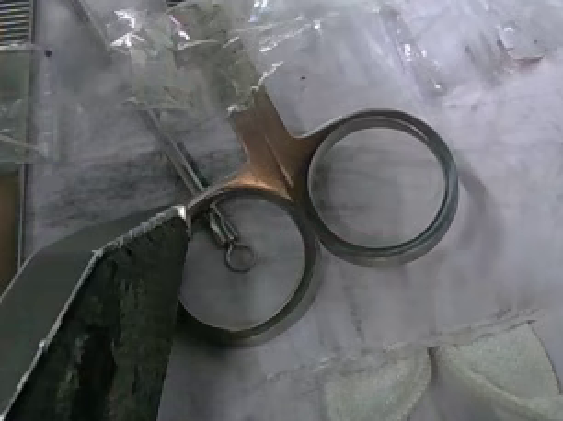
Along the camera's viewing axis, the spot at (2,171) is 0.112 meters out.
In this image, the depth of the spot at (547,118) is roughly 0.111 meters.
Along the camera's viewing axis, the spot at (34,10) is 0.136 meters out.
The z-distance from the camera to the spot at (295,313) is 0.096 meters.
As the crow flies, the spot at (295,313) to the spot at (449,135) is 0.039 meters.
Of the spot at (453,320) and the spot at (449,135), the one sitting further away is the spot at (449,135).
